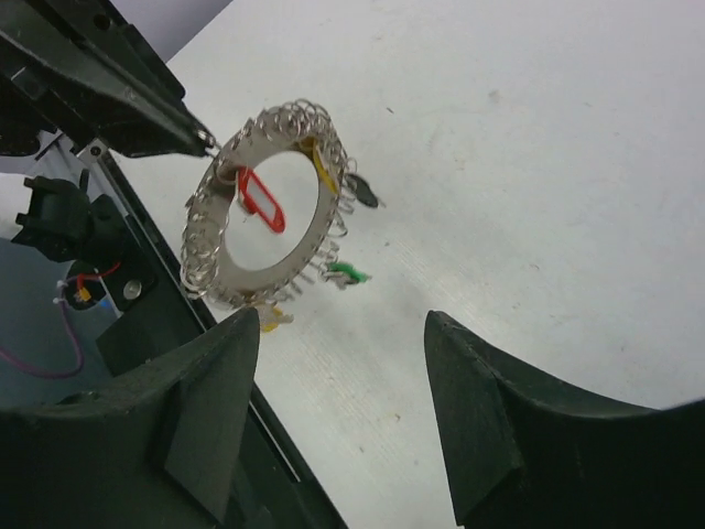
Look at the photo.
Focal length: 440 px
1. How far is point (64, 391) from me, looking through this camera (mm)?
588 millimetres, roughly.
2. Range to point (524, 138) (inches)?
Estimated at 19.4 inches.
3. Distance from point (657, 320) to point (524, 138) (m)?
Approximately 0.234 metres.
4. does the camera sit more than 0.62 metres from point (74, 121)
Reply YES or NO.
NO
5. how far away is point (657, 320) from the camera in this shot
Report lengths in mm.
About 397 millimetres from the camera.
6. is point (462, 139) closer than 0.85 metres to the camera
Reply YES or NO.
YES
